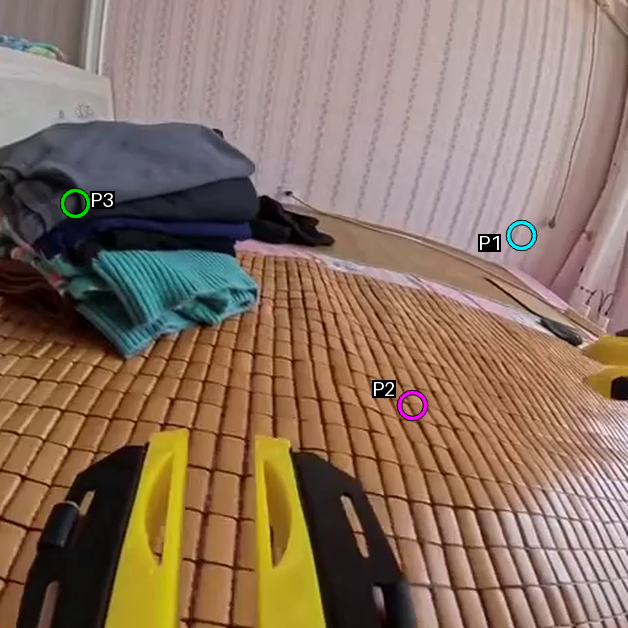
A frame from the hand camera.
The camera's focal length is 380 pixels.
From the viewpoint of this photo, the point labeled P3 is 31.2cm away.
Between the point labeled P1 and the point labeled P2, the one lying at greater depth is the point labeled P1.
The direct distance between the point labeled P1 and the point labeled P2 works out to 203.2cm.
